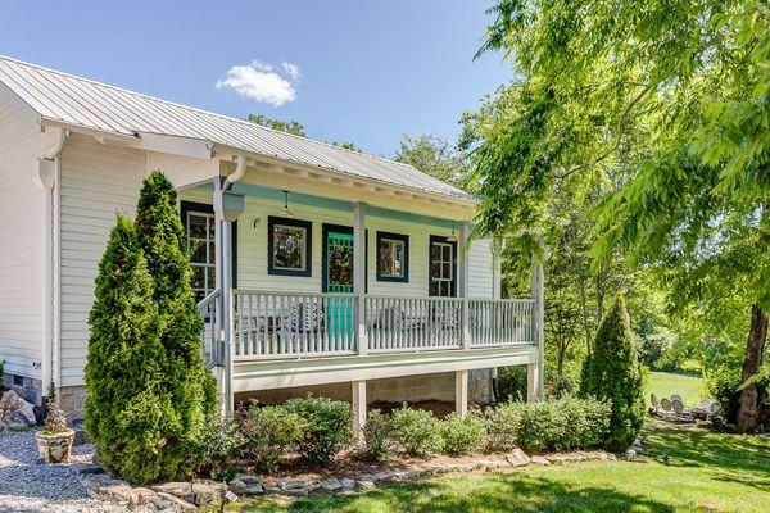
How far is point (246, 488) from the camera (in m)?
5.920
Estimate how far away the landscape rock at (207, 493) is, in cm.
557.4
